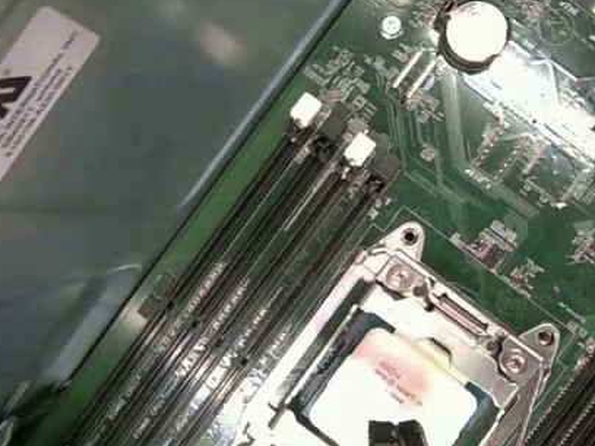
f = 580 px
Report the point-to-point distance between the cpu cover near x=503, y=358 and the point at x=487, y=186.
roughly 0.056 meters
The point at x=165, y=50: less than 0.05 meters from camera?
no
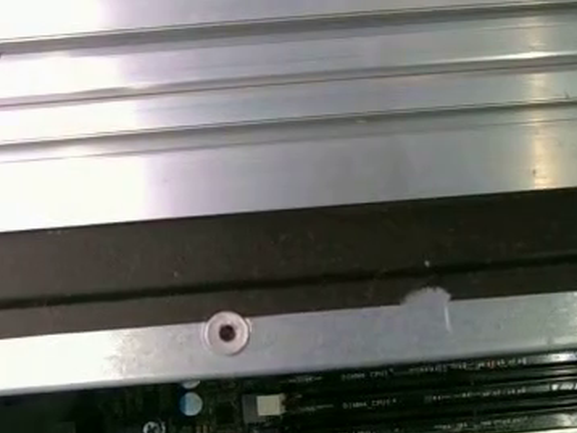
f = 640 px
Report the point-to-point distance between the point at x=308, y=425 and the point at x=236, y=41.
roughly 0.148 meters
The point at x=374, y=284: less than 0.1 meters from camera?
yes
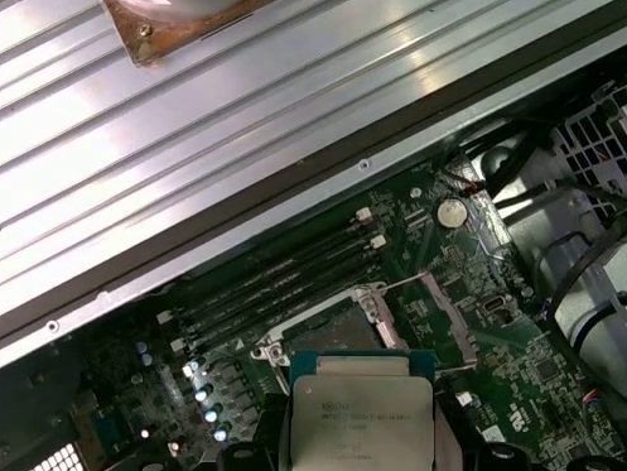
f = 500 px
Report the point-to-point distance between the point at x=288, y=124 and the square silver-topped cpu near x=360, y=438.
roughly 0.265 meters
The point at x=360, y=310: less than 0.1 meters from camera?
no
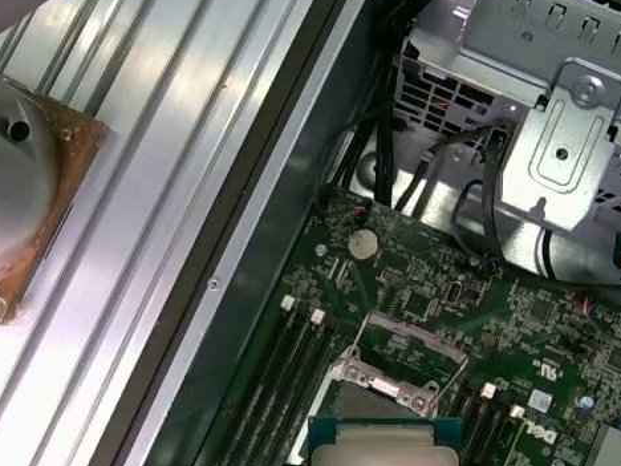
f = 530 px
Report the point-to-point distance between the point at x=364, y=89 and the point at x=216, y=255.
roughly 0.199 meters
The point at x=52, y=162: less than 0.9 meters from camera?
yes
